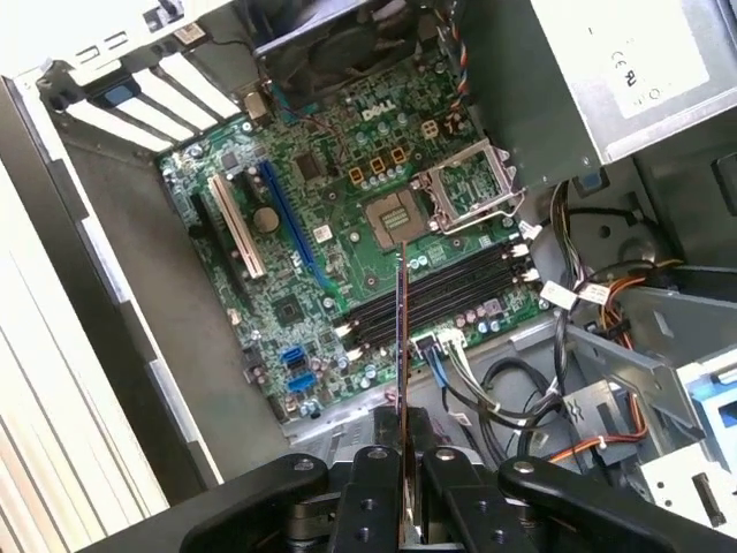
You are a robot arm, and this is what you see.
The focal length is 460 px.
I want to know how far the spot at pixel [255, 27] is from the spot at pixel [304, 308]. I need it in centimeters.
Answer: 21.0 cm
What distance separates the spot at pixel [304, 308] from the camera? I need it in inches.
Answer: 14.7 in
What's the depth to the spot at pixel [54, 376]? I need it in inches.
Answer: 15.7 in
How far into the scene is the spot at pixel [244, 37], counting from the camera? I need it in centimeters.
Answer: 25.2 cm
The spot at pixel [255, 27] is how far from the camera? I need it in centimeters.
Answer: 22.3 cm
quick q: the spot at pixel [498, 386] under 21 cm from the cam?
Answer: No
